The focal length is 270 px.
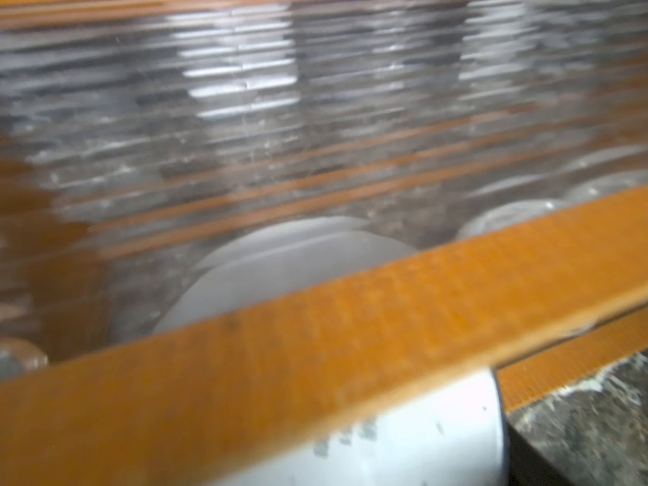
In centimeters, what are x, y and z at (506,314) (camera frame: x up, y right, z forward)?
(-1.1, 3.0, 4.5)

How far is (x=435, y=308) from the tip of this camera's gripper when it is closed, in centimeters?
6.7

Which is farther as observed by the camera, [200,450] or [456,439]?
[456,439]

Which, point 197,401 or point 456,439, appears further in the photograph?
point 456,439

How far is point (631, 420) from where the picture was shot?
18.3 centimetres

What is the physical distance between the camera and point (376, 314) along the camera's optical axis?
0.144ft

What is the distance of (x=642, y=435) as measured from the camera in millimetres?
180

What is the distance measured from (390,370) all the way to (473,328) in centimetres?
1.5

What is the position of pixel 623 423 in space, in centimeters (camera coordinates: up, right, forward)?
(-11.2, 19.8, 18.2)

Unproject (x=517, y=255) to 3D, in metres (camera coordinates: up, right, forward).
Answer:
(-0.002, 0.036, 0.050)

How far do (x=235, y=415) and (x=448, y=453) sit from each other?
4.9 cm

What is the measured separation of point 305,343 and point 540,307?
0.129 feet

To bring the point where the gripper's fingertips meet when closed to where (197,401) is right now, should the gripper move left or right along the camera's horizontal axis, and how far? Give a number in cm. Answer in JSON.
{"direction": "left", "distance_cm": 1.8}

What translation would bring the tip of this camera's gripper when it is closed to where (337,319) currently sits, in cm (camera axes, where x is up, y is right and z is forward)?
(3.7, 0.2, -5.3)

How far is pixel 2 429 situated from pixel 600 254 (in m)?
0.10

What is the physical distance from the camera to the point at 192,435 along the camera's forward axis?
1.42 inches

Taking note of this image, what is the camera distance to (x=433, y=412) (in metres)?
0.06

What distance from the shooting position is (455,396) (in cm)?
6.4

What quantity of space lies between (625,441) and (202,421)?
0.27 m

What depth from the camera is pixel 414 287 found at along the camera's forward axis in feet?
0.15

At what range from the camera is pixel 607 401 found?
0.614 feet

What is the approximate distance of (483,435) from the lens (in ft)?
0.20
